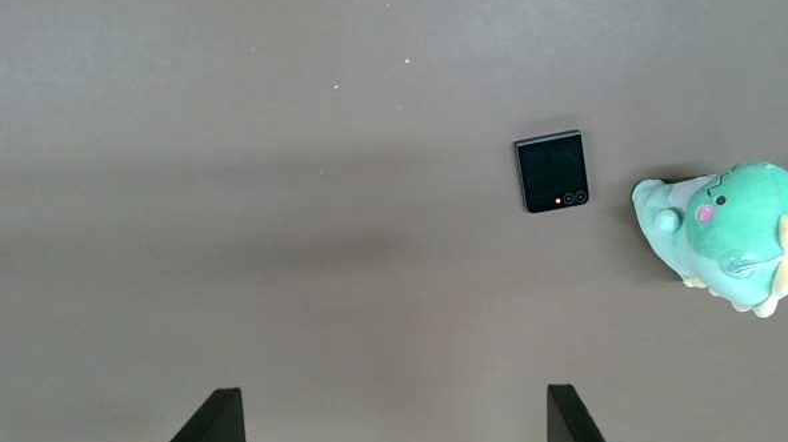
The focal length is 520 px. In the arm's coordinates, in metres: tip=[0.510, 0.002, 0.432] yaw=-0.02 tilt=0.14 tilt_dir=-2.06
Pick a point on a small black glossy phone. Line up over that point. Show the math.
Small black glossy phone: pixel (552, 169)
Where the gripper would land: (440, 170)
Gap right in the picture ≈ 0.125 m
Gap up in the picture ≈ 0.002 m
Picture right, in the arm's axes = (cos(yaw), sin(yaw)) = (cos(-0.02), sin(-0.02)) = (1.000, -0.020)
Picture up, in the arm's axes = (-sin(yaw), cos(yaw)) = (0.020, 1.000)
Move = gap right × picture right + gap up × picture up = 0.125 × (1.000, -0.020) + 0.002 × (0.020, 1.000) = (0.125, -0.001) m
Goal = tip + move = (0.510, 0.002) + (0.125, -0.001) = (0.635, 0.001) m
Distance to move = √(0.125² + (-0.001)²) = 0.125 m
Lined up already (within 0.02 m)? 0.125 ≥ 0.02, so no
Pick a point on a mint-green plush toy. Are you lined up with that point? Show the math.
Mint-green plush toy: pixel (739, 232)
Where the gripper would land: (440, 170)
Gap right in the picture ≈ 0.250 m
Gap up in the picture ≈ -0.024 m
Picture right, in the arm's axes = (cos(yaw), sin(yaw)) = (cos(-0.02), sin(-0.02)) = (1.000, -0.020)
Picture up, in the arm's axes = (-sin(yaw), cos(yaw)) = (0.020, 1.000)
Move = gap right × picture right + gap up × picture up = 0.250 × (1.000, -0.020) + (-0.024) × (0.020, 1.000) = (0.250, -0.029) m
Goal = tip + move = (0.510, 0.002) + (0.250, -0.029) = (0.760, -0.027) m
Distance to move = √(0.250² + (-0.029)²) = 0.252 m
Lined up (within 0.02 m)? 0.252 ≥ 0.02, so no
